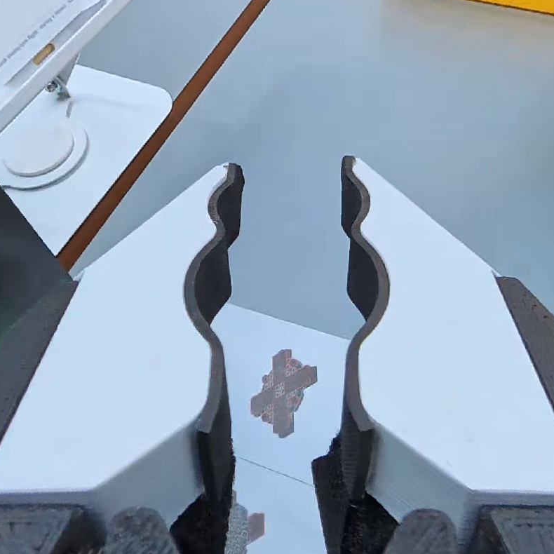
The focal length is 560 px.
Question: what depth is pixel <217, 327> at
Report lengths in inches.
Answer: The depth is 16.2 in.

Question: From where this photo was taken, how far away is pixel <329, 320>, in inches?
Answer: Depth: 15.9 in.

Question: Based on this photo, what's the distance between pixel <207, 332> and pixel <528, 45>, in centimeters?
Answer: They're about 54.7 cm apart.

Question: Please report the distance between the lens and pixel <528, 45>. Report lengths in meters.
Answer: Close to 0.518 m.

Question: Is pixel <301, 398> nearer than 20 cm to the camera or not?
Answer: No

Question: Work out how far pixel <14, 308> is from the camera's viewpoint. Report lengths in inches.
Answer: Pixel <14, 308> sits about 11.5 in away.

